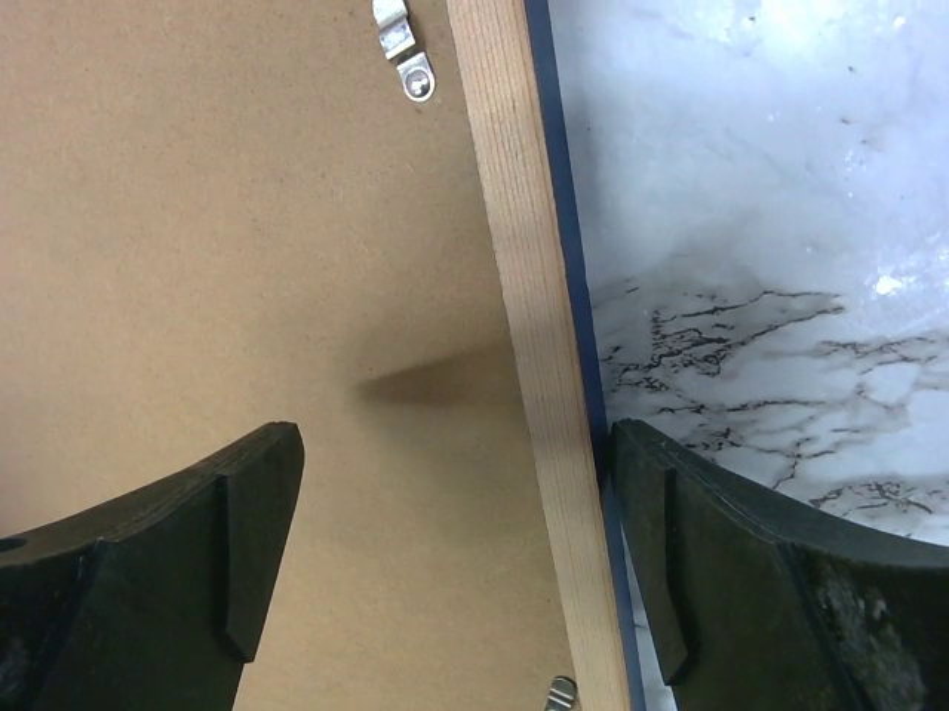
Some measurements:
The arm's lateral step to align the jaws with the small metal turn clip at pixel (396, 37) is 1.2 cm left.
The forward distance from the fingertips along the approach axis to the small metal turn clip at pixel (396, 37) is 5.8 cm.
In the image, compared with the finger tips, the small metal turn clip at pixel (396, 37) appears higher.
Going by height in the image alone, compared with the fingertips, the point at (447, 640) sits lower.
